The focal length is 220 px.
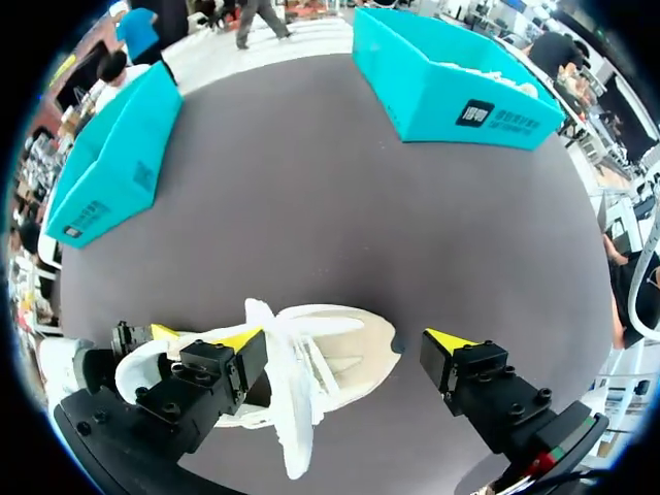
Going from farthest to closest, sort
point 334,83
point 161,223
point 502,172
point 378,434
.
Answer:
point 334,83
point 502,172
point 161,223
point 378,434

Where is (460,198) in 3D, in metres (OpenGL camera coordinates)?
(0.162, 0.077, -0.267)

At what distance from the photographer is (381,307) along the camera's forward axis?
0.230 metres

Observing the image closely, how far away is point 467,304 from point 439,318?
43 mm

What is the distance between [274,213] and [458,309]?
25.1 cm

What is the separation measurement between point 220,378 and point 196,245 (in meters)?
0.237

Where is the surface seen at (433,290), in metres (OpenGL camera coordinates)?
(0.104, -0.043, -0.237)

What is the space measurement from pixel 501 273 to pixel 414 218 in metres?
0.152

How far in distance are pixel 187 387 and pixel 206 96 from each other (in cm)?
52.7

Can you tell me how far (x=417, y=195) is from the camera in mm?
263

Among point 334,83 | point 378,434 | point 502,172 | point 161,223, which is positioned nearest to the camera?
point 378,434

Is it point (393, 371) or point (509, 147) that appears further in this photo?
point (509, 147)

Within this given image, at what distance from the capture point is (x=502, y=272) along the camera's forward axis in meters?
0.245

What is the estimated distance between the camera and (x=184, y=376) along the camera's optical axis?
0.177ft

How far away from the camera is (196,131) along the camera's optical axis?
281 millimetres

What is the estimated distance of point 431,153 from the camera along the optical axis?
0.924 ft

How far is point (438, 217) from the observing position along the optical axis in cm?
25.8

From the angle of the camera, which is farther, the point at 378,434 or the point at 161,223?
the point at 161,223

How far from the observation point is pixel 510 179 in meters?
0.284

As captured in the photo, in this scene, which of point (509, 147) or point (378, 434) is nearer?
point (378, 434)

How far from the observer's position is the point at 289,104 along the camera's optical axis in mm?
294

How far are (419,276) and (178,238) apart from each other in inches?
12.56

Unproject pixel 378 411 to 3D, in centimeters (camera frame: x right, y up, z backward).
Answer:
(4.0, -18.3, -20.1)
